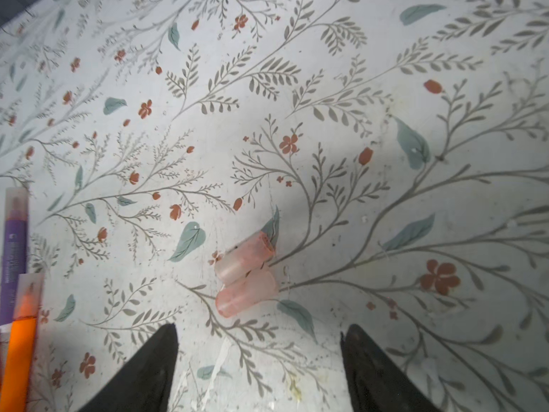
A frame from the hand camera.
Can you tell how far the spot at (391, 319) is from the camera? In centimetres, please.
Roughly 12.3 cm from the viewpoint.

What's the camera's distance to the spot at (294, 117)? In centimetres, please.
The spot at (294, 117) sits about 16.1 cm away.

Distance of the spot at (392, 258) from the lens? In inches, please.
5.0 in, roughly.

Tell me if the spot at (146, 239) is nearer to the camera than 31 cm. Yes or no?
yes

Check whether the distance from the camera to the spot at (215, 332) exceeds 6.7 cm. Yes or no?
yes

